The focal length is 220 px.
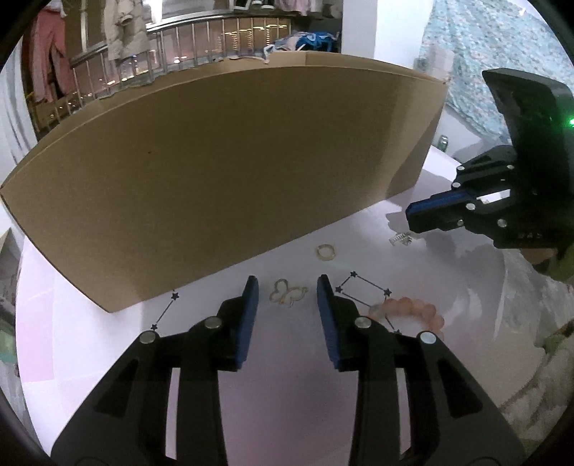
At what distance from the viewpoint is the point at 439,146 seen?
1.226m

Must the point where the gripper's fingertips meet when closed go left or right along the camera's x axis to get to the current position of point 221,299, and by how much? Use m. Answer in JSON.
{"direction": "left", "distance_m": 0.041}

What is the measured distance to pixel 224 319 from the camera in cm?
8.2

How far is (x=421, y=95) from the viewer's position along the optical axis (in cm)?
11.2

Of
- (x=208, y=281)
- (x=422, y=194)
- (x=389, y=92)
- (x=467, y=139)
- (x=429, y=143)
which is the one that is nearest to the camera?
(x=389, y=92)

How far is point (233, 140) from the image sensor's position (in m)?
0.082

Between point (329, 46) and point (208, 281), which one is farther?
point (329, 46)

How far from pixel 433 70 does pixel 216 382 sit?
1663mm

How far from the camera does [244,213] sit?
11.5 cm

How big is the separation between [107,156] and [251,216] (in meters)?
0.080

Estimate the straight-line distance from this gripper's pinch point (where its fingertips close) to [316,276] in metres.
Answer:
0.021

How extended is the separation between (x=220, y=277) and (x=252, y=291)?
42mm

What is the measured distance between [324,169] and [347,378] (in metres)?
0.118

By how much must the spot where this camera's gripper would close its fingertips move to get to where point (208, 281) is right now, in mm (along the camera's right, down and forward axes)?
(-51, 0, 5)

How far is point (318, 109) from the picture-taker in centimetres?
9.0

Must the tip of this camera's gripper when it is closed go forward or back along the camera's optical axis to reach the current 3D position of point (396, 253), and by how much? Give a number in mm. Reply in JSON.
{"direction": "forward", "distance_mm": 20}

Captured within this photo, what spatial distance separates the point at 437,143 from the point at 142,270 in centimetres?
177.8

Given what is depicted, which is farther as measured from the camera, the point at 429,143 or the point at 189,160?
the point at 429,143

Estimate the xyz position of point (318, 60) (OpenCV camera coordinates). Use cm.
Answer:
(4.2, -23.4, 23.9)

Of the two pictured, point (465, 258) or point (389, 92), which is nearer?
point (389, 92)

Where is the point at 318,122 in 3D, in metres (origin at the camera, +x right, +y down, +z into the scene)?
(0.014, -0.051, 0.096)

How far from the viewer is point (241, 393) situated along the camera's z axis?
0.090 m

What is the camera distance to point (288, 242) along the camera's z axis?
0.515 feet

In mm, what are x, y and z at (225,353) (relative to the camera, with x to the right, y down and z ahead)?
(-22, 44, 66)

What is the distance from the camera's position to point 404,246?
155 millimetres

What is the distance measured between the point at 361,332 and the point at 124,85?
2.367 meters

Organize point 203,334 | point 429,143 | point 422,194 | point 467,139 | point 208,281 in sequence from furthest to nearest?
1. point 467,139
2. point 422,194
3. point 429,143
4. point 208,281
5. point 203,334
